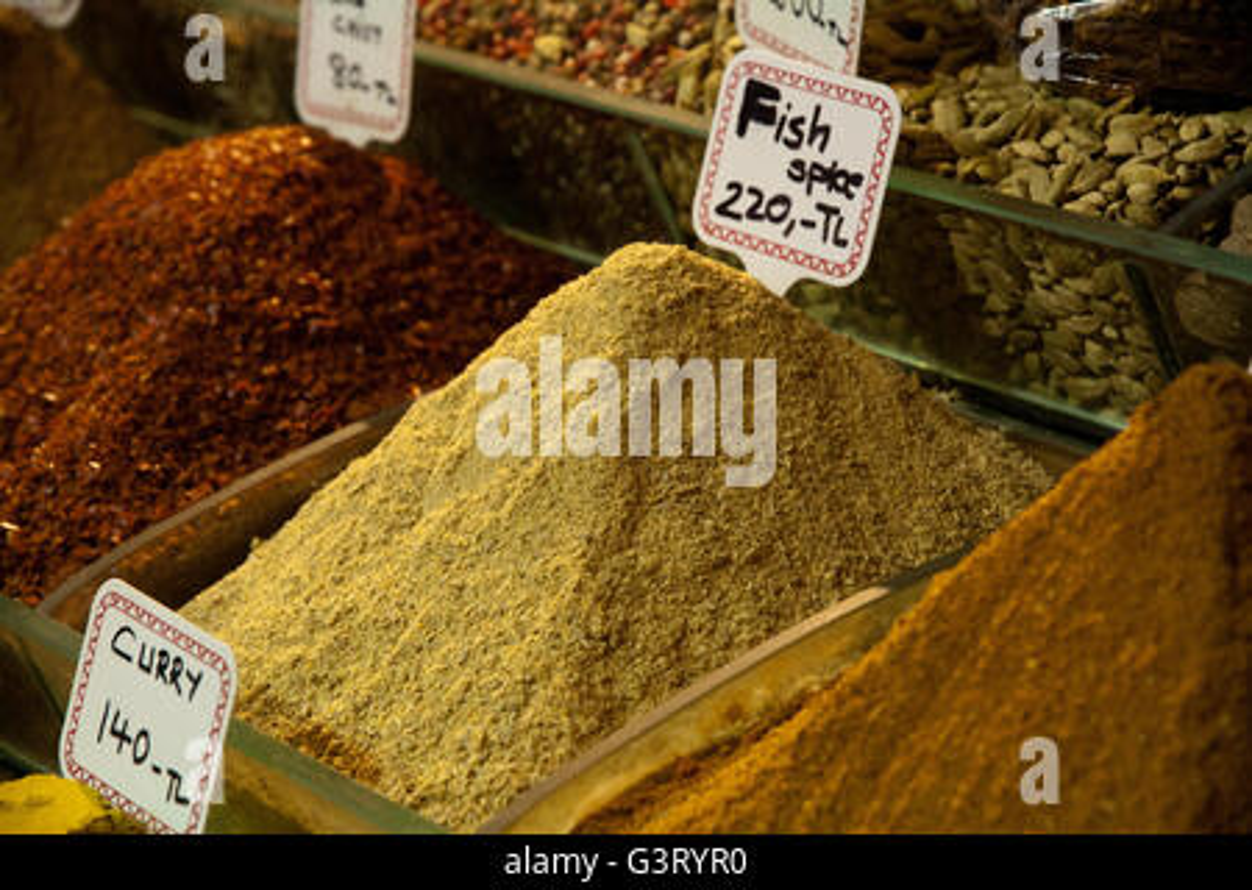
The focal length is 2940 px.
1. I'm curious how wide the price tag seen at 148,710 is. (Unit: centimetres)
Approx. 6.6 centimeters.
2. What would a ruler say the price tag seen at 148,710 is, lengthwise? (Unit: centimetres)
Approx. 9.5 centimeters.
